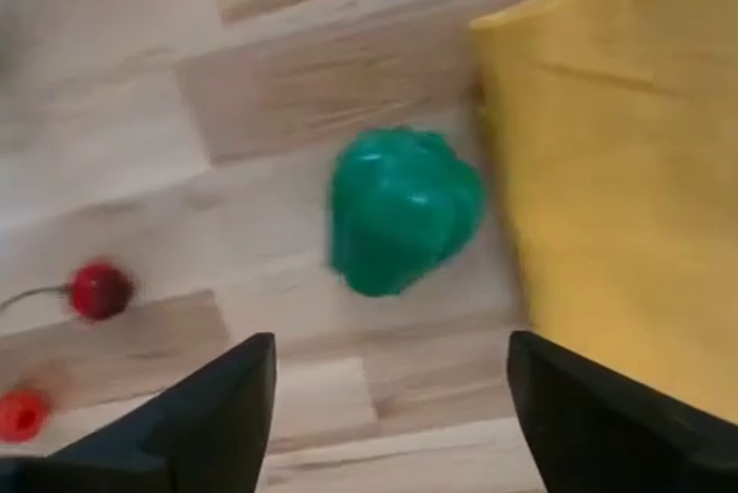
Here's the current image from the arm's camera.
the yellow cloth at x=661, y=85 is the destination; in depth from the camera, the red cherry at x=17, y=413 goes closer
Looking at the gripper, you'd find the yellow cloth at x=661, y=85 off to the right in this shot.
To align with the gripper, the red cherry must be shifted in the image frame to the right.
Vertical direction in the photo, the yellow cloth at x=661, y=85 to the red cherry: down.
